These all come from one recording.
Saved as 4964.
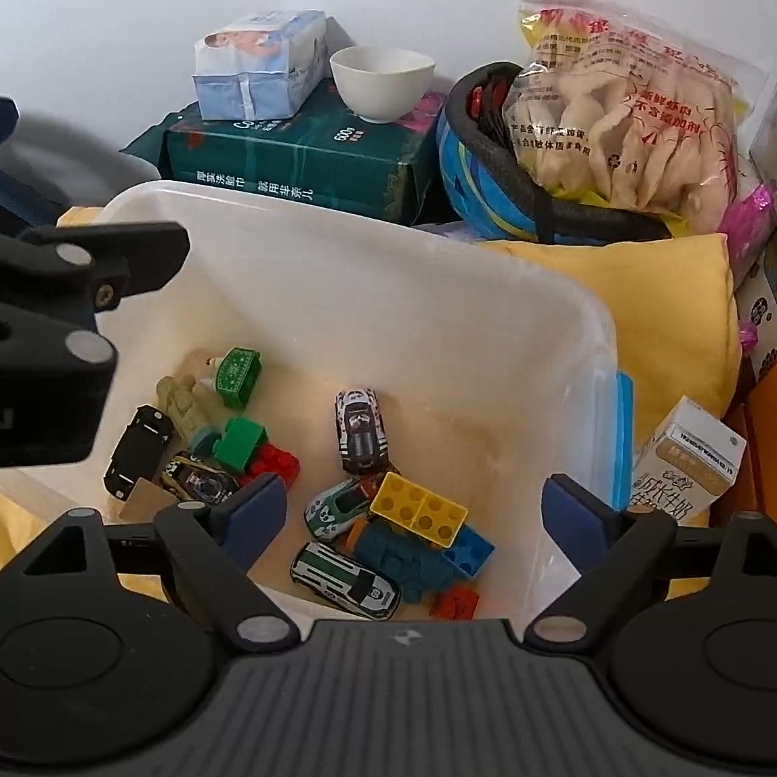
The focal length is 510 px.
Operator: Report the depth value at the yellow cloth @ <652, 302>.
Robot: Approx. 327 mm.
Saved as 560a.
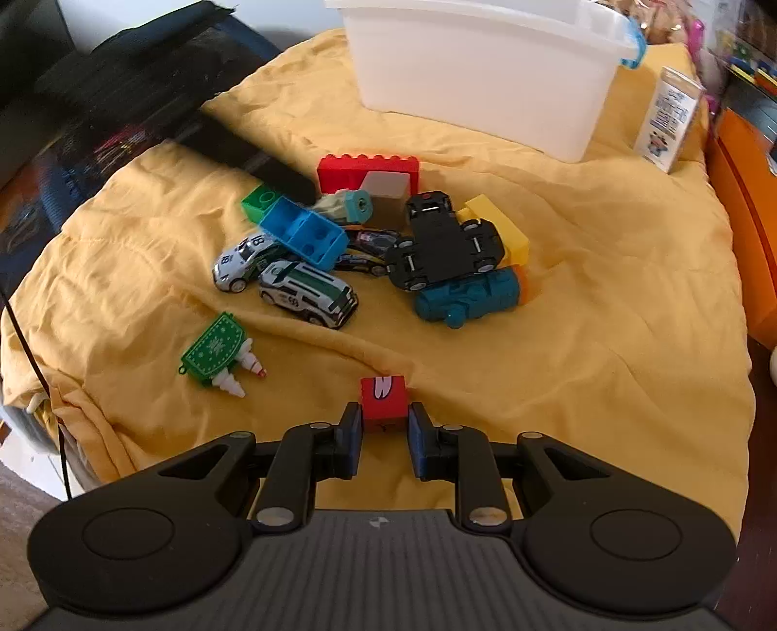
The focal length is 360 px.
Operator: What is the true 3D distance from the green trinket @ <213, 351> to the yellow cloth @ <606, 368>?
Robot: Approx. 214 mm.
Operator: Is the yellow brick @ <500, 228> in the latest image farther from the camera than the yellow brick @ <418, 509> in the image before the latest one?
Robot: No.
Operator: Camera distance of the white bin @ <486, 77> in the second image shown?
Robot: Approx. 247 mm.
